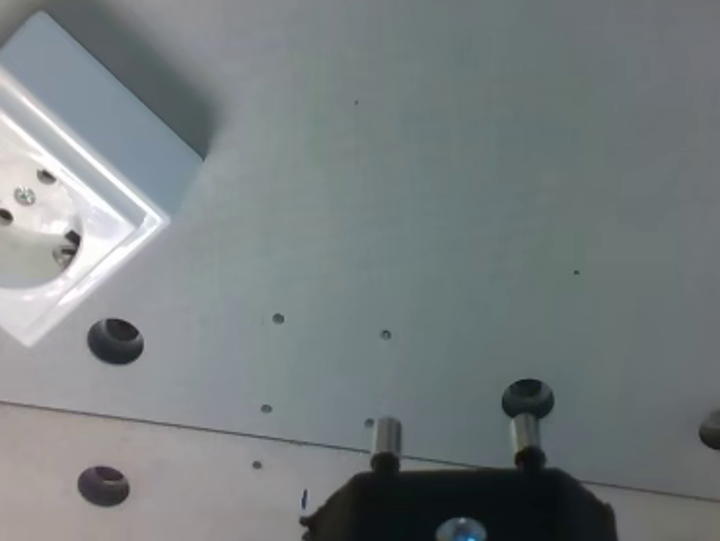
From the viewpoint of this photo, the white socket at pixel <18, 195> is 34.0 cm away.
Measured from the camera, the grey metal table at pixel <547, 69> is 35.0 cm away.
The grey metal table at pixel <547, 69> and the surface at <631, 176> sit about 4.3 cm from each other.
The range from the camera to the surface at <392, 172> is 36.6 cm.
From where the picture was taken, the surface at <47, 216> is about 34.2 cm away.
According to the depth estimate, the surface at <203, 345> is 39.7 cm from the camera.
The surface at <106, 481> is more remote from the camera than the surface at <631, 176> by 6.0 cm.
